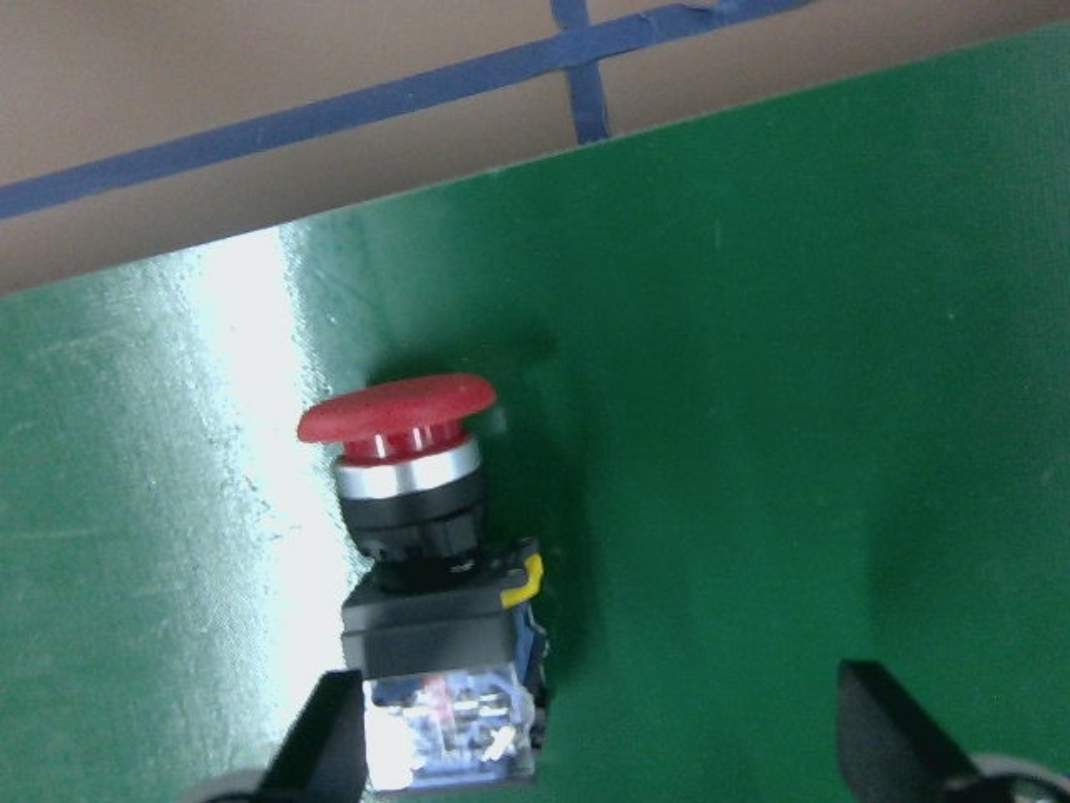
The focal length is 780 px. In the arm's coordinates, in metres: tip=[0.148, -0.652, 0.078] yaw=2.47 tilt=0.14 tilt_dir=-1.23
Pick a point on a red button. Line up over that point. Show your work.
Red button: at (392, 422)
Spot straight below the gripper: (598, 660)
Error right in the picture ≈ -0.036 m
Error up in the picture ≈ 0.055 m
Picture right, in the arm's axes = (cos(yaw), sin(yaw)) = (cos(2.47), sin(2.47)) = (-0.783, 0.622)
Picture up, in the arm's axes = (-sin(yaw), cos(yaw)) = (-0.622, -0.783)
Move = error right × picture right + error up × picture up = -0.036 × (-0.783, 0.622) + 0.055 × (-0.622, -0.783) = (-0.006, -0.065) m
New position = tip + move = (0.148, -0.652) + (-0.006, -0.065) = (0.142, -0.717) m
Distance to move = √((-0.006)² + (-0.065)²) = 0.065 m
Already lined up (within 0.02 m)? 0.065 ≥ 0.02, so no
